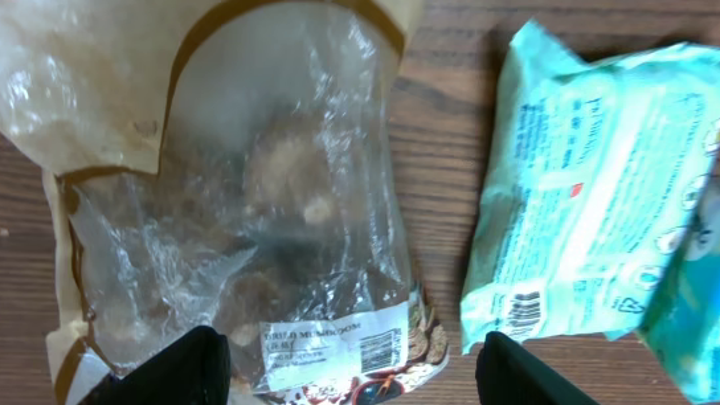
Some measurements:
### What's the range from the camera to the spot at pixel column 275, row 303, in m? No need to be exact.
Around 0.13 m.

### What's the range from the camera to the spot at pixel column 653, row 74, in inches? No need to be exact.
Around 5 in.

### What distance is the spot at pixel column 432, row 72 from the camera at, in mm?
Around 141 mm.

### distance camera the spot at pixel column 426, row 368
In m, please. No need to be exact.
Around 0.17 m.

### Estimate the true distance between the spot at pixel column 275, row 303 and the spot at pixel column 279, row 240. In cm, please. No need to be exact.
Around 2 cm.

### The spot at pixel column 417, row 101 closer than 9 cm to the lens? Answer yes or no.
No.

